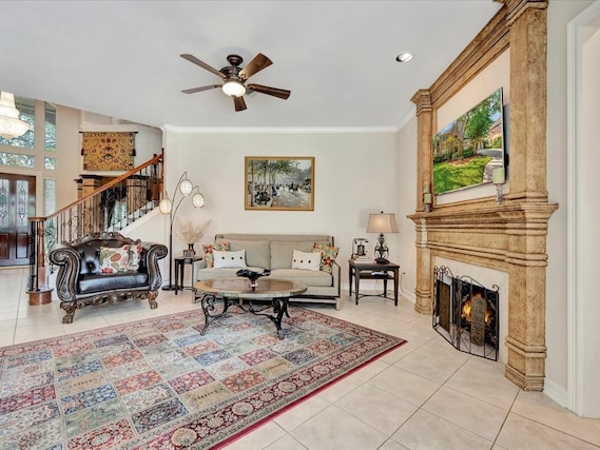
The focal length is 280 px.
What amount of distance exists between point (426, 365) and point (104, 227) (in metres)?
6.82

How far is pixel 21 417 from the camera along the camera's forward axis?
157 centimetres

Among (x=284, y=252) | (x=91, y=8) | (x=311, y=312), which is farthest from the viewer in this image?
(x=284, y=252)

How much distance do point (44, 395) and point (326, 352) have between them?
6.80ft

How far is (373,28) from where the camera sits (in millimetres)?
2537

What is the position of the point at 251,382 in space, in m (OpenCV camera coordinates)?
(-0.36, 1.14, 2.04)

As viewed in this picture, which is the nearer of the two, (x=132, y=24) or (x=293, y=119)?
(x=132, y=24)

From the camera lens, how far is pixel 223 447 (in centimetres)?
143

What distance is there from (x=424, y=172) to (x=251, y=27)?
8.84ft

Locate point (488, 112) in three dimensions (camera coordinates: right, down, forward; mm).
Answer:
(1626, -978, 2539)

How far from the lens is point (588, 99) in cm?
184

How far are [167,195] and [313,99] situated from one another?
309 cm

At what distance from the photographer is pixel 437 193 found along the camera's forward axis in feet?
11.5

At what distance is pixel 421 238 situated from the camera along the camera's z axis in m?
3.88

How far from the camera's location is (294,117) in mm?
4645

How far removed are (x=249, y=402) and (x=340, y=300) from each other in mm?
2323

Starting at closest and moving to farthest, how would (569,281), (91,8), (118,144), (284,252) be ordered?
(569,281)
(91,8)
(284,252)
(118,144)

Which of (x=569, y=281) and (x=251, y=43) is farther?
(x=251, y=43)

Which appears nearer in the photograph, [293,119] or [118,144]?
[293,119]

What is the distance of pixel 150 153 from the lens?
7.24 metres

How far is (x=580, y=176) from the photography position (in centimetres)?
182

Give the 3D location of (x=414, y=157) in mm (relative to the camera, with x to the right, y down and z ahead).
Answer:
(1684, -998, 4276)

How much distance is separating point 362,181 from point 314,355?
3.41 metres
